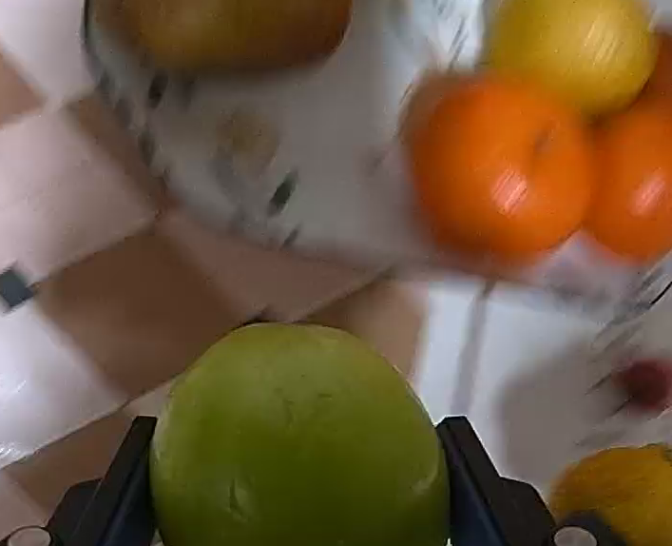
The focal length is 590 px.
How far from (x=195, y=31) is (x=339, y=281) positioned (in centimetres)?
9.8

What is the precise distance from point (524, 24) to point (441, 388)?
139mm

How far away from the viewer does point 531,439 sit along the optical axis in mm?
237

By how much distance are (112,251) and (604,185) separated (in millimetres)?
171

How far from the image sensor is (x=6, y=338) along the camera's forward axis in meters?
0.161

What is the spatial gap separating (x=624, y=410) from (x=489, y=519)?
21.8cm

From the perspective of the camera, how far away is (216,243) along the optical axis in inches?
7.34

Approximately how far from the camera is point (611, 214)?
0.653 feet

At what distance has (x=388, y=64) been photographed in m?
0.202

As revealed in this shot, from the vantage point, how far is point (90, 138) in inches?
6.73

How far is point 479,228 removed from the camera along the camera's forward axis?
0.595 ft

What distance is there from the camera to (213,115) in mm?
176

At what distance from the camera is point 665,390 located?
9.26 inches

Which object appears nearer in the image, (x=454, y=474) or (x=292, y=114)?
(x=454, y=474)

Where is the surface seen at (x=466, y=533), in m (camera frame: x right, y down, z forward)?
(0.022, 0.043, 0.089)

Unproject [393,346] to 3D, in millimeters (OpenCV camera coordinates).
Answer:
(21, 27, 211)

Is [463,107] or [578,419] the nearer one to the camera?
[463,107]

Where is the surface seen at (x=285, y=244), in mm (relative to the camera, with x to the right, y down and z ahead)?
(-17, -9, 194)

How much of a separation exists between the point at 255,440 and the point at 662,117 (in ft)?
0.630

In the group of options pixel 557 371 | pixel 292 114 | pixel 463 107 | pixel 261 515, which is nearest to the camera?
pixel 261 515

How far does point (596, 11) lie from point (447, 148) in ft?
0.261

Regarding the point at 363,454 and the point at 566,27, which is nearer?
the point at 363,454

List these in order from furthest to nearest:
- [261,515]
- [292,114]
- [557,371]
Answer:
[557,371] → [292,114] → [261,515]
